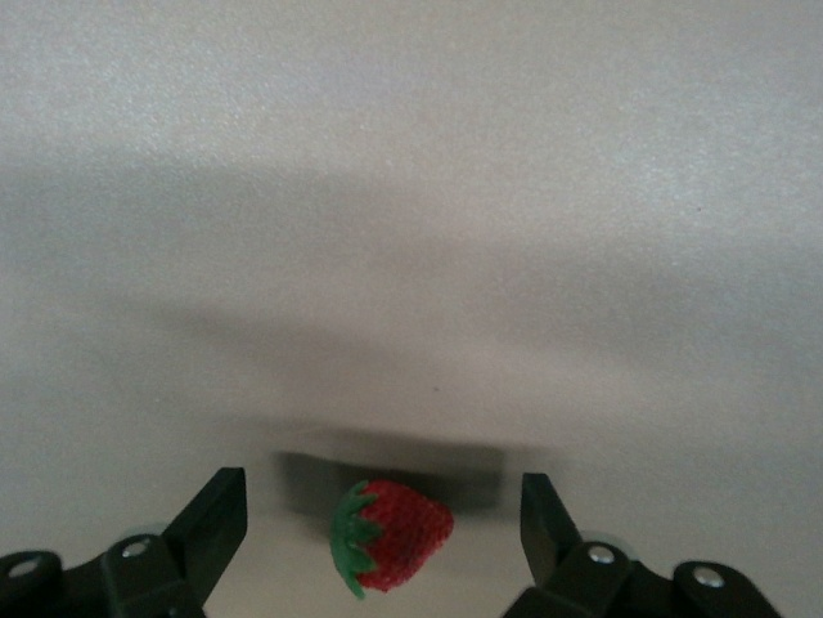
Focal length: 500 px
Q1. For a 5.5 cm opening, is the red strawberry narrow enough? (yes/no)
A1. yes

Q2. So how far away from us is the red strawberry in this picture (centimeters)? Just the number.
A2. 14.0

